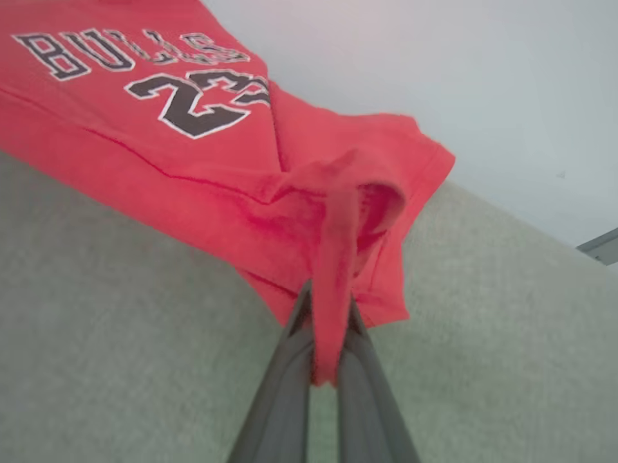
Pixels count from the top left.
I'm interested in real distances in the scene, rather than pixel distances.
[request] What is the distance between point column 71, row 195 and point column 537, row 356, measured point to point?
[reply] 31.2 cm
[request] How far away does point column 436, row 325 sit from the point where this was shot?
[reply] 20.0 cm
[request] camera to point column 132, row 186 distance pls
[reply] 19.1 cm
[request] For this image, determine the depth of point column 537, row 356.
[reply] 20.6 cm
